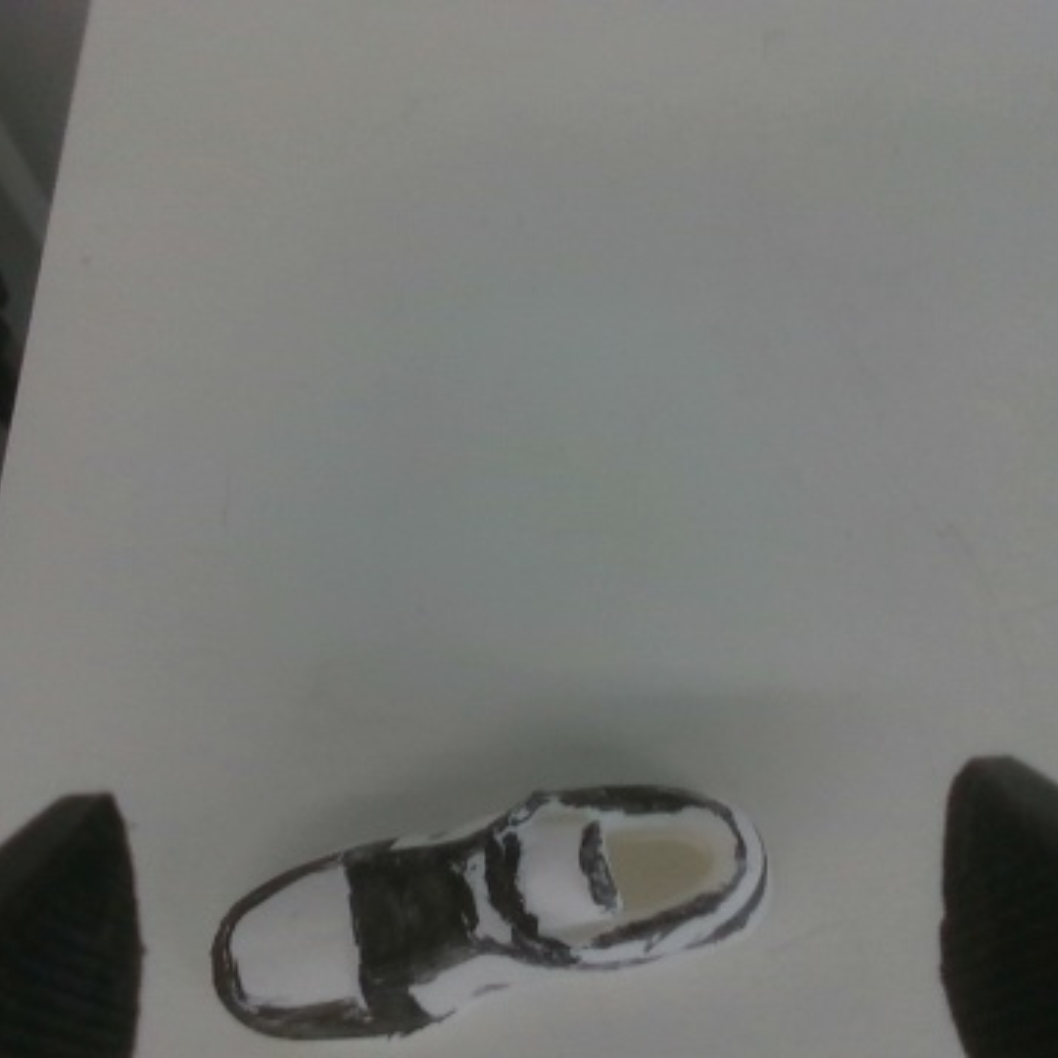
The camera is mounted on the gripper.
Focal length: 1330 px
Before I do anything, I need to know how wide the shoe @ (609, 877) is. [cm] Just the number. 4.5
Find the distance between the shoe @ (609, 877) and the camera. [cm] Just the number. 35.3
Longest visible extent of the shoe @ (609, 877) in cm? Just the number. 16.0
